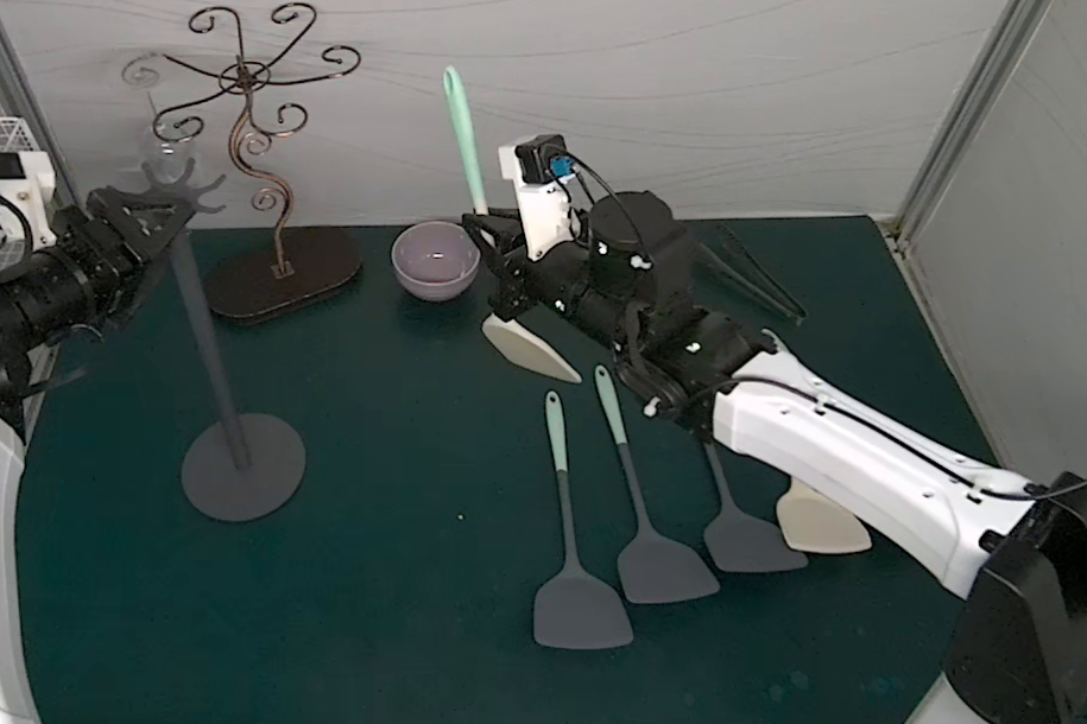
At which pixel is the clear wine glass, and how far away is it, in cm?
(143, 70), 93.7 cm
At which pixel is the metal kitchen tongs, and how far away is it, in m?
(797, 312), 1.143 m
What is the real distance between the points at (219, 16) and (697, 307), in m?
0.681
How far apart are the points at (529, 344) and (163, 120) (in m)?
0.435
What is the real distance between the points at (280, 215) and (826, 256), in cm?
74.4
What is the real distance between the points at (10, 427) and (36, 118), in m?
0.724
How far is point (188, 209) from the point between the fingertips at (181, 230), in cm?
3.9
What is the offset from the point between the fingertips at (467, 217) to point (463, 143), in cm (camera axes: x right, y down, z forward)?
-0.3, -5.8, -4.3
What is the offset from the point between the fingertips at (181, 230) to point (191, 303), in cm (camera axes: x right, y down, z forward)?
-1.6, 5.8, 7.8
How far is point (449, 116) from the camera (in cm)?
71.5
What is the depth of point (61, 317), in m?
0.595
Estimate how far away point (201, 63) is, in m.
0.971
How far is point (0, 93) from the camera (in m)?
1.054
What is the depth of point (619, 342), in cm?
63.6
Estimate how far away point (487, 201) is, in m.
0.749
